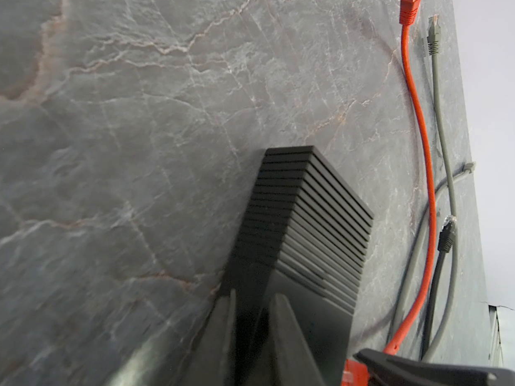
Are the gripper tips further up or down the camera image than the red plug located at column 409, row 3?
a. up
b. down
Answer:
b.
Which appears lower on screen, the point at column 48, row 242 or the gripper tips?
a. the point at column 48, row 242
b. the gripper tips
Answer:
b.
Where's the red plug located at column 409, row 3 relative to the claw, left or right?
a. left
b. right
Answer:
b.
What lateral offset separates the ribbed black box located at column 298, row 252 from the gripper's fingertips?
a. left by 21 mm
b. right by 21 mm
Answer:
b.
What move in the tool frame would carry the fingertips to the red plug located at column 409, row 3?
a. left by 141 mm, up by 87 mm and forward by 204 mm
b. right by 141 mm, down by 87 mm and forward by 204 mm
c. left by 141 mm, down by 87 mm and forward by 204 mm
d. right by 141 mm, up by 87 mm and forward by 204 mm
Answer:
d.
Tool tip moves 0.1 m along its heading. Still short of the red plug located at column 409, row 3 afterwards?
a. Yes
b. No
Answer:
a.
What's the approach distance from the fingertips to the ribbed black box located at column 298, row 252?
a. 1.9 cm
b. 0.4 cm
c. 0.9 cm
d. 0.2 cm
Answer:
a.
